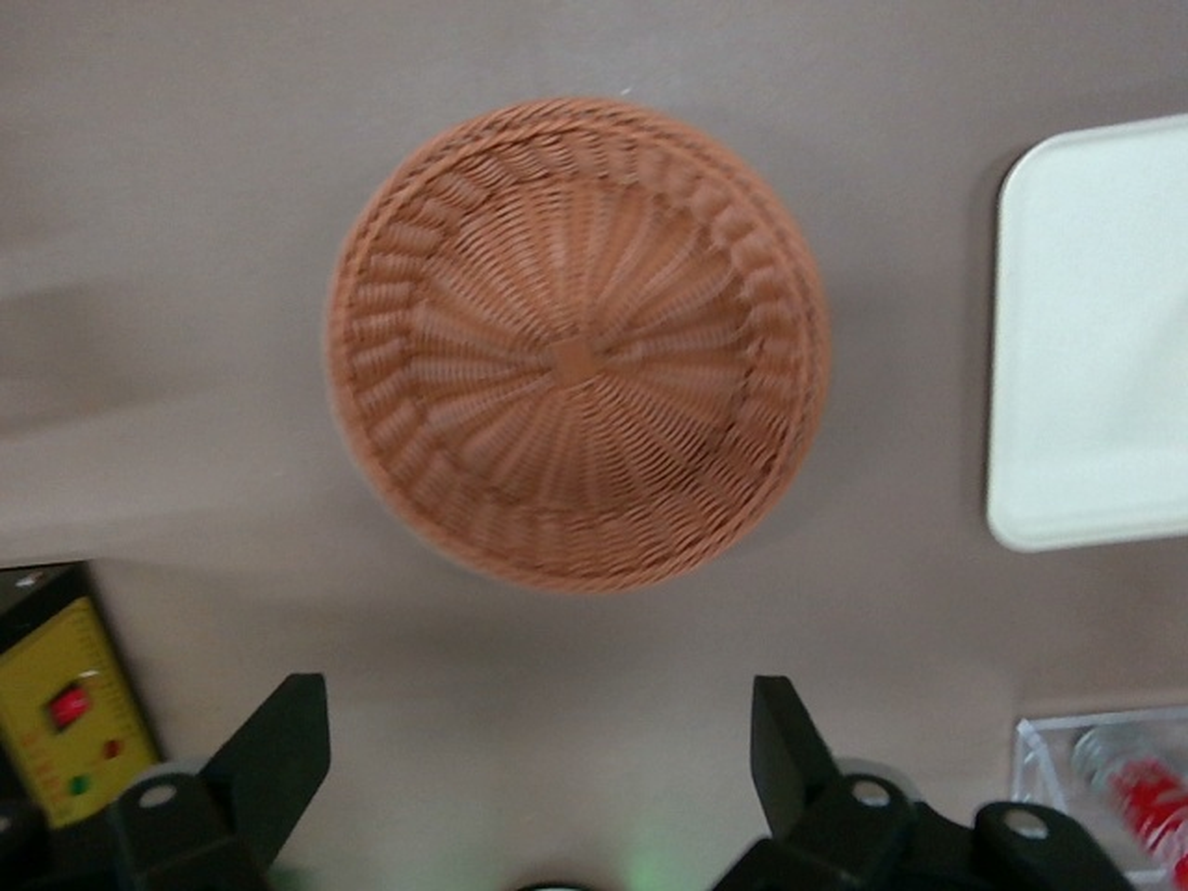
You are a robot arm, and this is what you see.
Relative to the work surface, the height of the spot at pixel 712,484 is 2.6 cm.
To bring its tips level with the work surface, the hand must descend 32.7 cm.
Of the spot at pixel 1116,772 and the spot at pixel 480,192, the spot at pixel 1116,772 is higher.
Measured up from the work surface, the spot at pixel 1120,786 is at 5.7 cm.
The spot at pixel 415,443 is 2.6 cm above the work surface.
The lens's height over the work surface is 46.1 cm.
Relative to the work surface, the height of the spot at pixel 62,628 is 4.5 cm.
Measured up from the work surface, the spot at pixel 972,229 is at 0.0 cm.
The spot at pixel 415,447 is 2.7 cm above the work surface.
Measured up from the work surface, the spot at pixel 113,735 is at 4.3 cm.
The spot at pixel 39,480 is 0.0 cm above the work surface.
